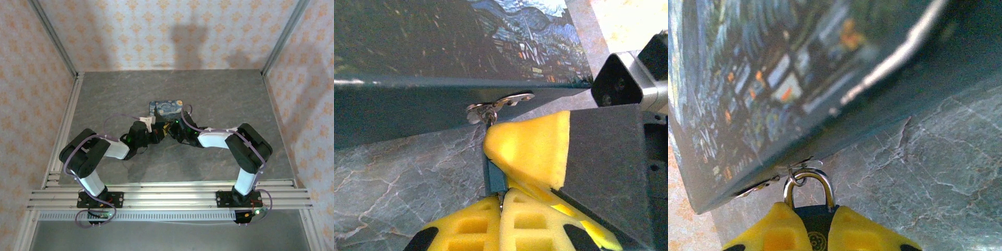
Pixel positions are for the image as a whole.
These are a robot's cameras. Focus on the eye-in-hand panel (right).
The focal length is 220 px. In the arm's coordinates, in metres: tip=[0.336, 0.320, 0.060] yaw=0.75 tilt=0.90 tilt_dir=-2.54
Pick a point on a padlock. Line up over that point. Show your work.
Padlock: at (815, 231)
Going straight down, the gripper lands at: (881, 186)
Gap right in the image ≈ 0.014 m, after correcting for the viewing angle (in raw pixels, the point is left of the landing spot)
Gap up in the image ≈ 0.012 m, after correcting for the viewing angle (in raw pixels, the point is below the landing spot)
Image right, in the arm's axes = (cos(yaw), sin(yaw)) = (cos(0.75), sin(0.75)) = (0.732, 0.682)
Image up, in the arm's axes = (-sin(yaw), cos(yaw)) = (-0.682, 0.732)
Move = gap right × image right + gap up × image up = 0.014 × (0.732, 0.682) + 0.012 × (-0.682, 0.732) = (0.002, 0.018) m
Goal = tip + move = (0.336, 0.320) + (0.002, 0.018) = (0.338, 0.338) m
Distance to move = √(0.002² + 0.018²) = 0.018 m
Lined up already (within 0.02 m)? 0.018 < 0.02, so yes
